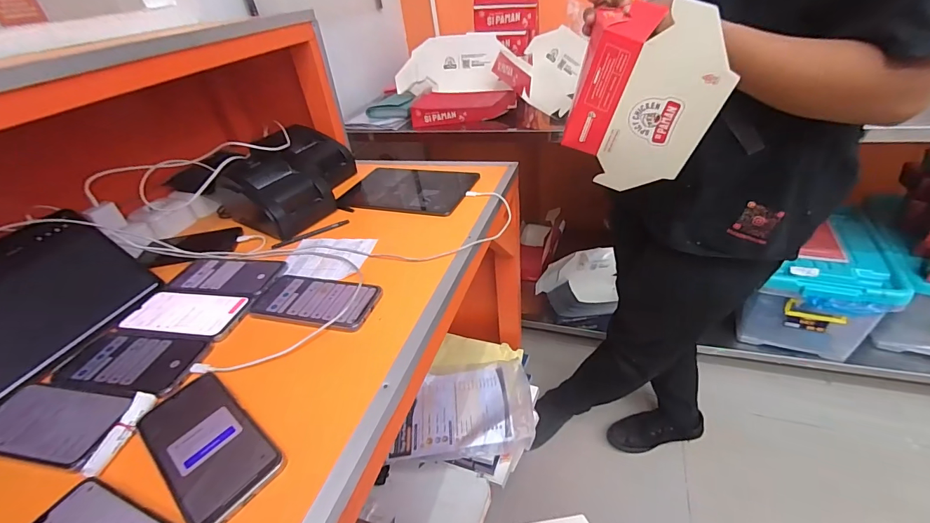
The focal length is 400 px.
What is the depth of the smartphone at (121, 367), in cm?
48.0
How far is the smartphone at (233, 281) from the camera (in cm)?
60.9
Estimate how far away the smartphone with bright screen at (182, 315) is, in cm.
54.5
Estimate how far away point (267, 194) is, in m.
0.696
